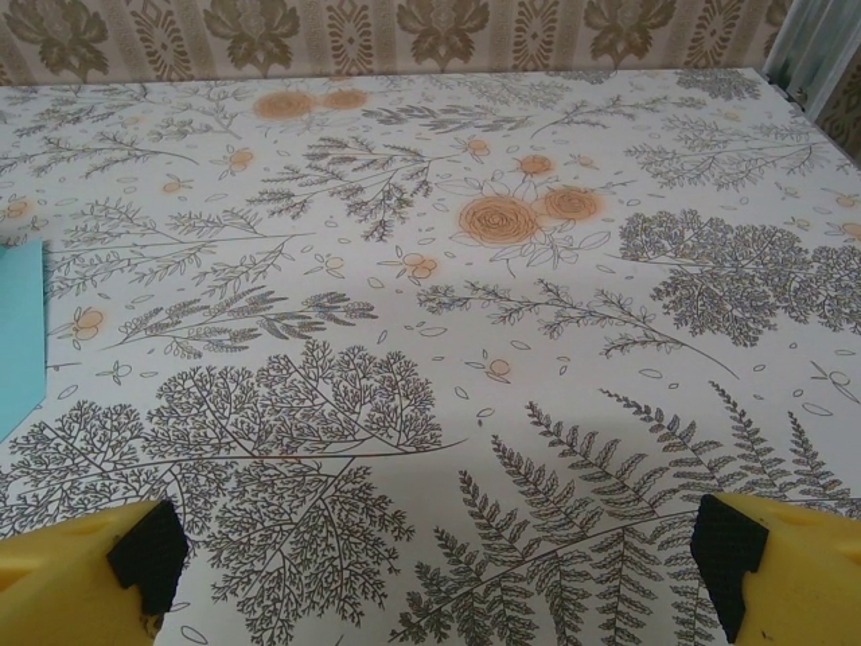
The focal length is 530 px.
Q1. What depth would a depth sensor at the camera report for the sheet @ (435, 342) in inches? Roughly is fine.
A1. 9

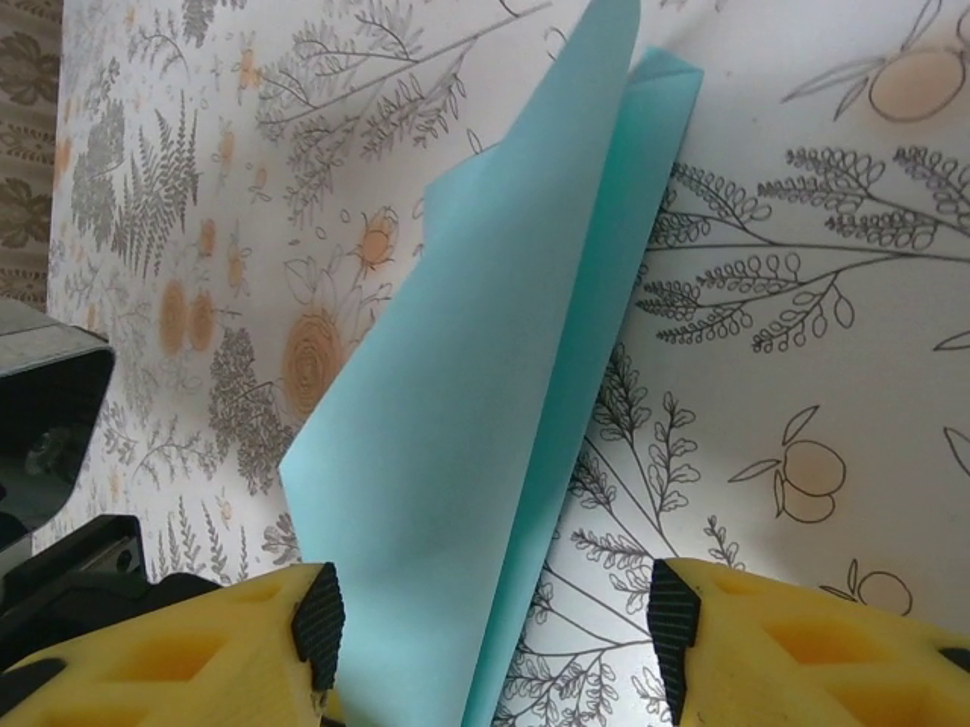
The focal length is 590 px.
Q2. What depth would a depth sensor at the camera report for the blue paper @ (456, 408) in inches? Roughly is fine.
A2. 5

